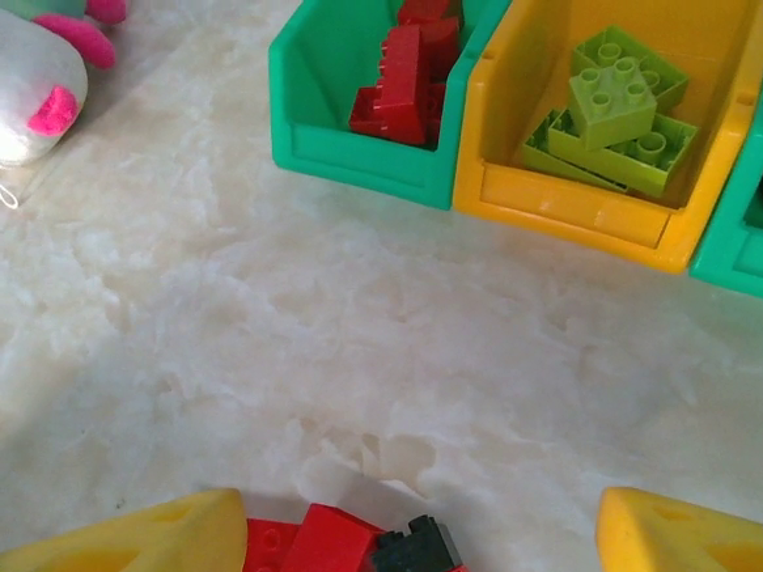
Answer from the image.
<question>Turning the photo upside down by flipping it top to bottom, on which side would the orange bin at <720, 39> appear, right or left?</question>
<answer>right</answer>
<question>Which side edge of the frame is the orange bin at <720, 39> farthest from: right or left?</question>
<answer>left</answer>
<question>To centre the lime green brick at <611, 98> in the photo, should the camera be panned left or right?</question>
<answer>right</answer>
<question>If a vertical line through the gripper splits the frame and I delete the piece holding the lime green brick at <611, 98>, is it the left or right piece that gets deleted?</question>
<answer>right</answer>
